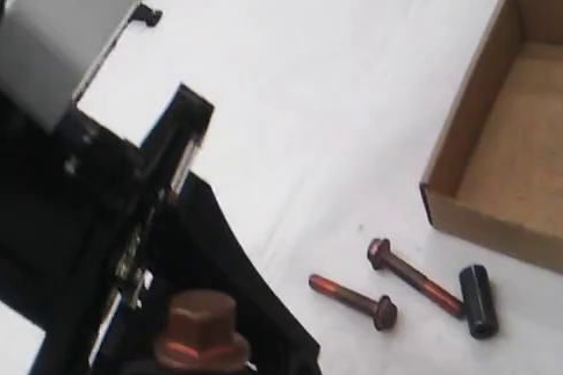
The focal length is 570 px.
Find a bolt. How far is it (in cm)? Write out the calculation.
Location: (383, 312)
Opposite edges: (328, 279), (395, 320)
Apparent size = √((395 - 328)² + (320 - 279)²) = 79 px
Physical size ≈ 4.6 cm
Distance = focal length · physical size / apparent size = 570 · 4.6 / 79 = 33.2 cm
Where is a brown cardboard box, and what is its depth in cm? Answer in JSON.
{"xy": [497, 187], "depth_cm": 30.8}
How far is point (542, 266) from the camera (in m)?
0.278
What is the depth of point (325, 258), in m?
0.359
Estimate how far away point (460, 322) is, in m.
0.295
